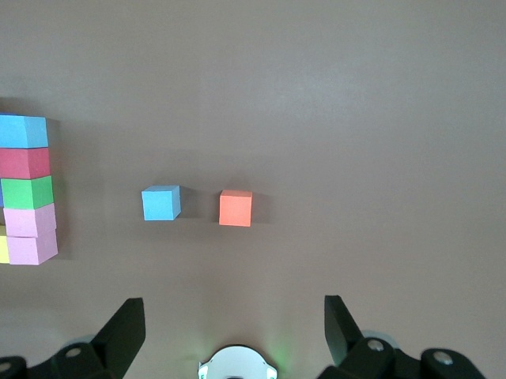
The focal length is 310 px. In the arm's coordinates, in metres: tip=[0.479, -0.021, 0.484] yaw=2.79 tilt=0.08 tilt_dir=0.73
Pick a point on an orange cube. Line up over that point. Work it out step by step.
Orange cube: pixel (234, 201)
Going straight down, the gripper lands at: (256, 175)
Offset right in the image: about -0.042 m
Offset up in the image: about -0.043 m
Image right, in the arm's axes = (cos(yaw), sin(yaw)) = (cos(2.79), sin(2.79)) = (-0.939, 0.344)
Image up, in the arm's axes = (-sin(yaw), cos(yaw)) = (-0.344, -0.939)
Move = offset right * image right + offset up * image up = -0.042 * (-0.939, 0.344) + (-0.043) * (-0.344, -0.939) = (0.054, 0.026) m
New position = tip + move = (0.479, -0.021) + (0.054, 0.026) = (0.533, 0.005) m
Length of the move = sqrt(0.054^2 + 0.026^2) = 0.060 m
Lined up to begin with (within 0.02 m)? 0.060 >= 0.02, so no
